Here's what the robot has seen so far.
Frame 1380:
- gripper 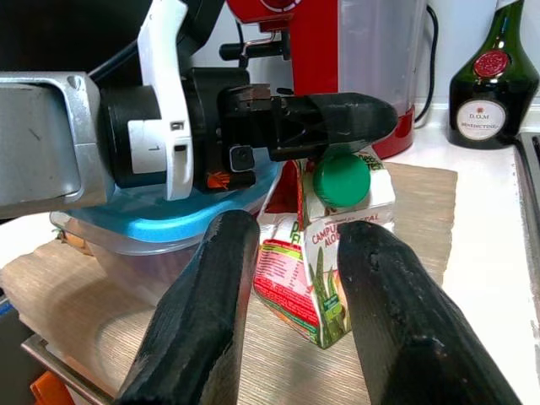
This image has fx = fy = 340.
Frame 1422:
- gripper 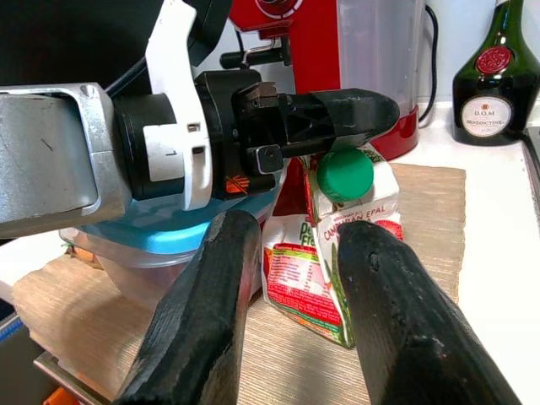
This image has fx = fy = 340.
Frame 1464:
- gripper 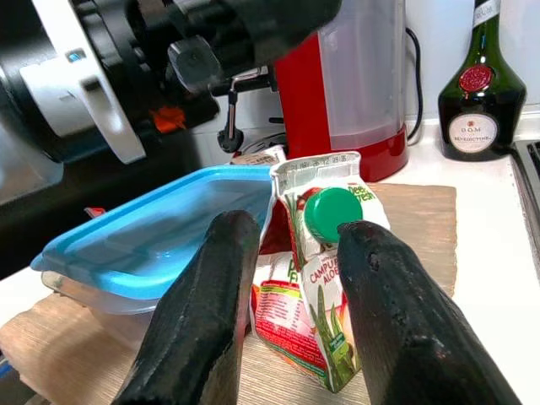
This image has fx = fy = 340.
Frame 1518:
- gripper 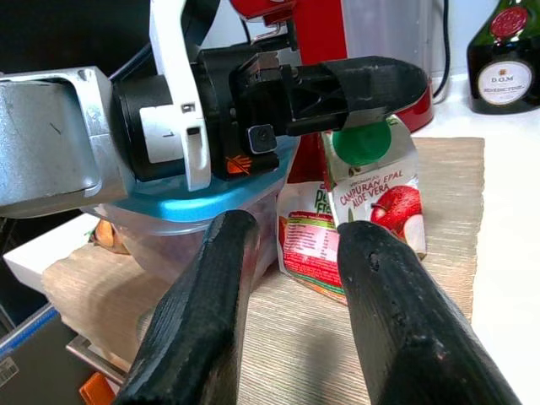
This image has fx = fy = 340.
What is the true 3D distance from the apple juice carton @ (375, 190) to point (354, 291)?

0.119 metres

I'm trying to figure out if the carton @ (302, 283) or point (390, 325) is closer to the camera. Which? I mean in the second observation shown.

Point (390, 325), it seems.

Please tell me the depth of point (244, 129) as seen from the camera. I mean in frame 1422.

Point (244, 129) sits about 0.150 metres away.

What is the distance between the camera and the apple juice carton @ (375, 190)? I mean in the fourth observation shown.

Roughly 0.196 metres.

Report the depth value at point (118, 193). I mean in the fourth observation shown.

About 0.140 metres.

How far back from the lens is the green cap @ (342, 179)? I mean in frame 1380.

That's 0.177 metres.

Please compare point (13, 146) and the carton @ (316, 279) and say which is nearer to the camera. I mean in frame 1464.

It's point (13, 146).

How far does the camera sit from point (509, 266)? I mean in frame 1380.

Somewhere near 0.251 metres.

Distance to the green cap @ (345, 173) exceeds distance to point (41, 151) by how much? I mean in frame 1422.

0.057 metres, approximately.

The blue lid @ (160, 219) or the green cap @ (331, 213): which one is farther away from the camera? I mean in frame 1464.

The blue lid, it's more distant.

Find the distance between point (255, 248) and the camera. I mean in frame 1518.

Somewhere near 0.095 metres.

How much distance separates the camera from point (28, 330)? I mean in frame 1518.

Around 0.388 metres.

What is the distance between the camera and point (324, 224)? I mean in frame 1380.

0.183 metres from the camera.

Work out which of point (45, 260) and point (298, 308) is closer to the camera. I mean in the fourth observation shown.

The closer one is point (298, 308).

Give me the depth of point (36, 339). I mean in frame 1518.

Estimated at 0.392 metres.

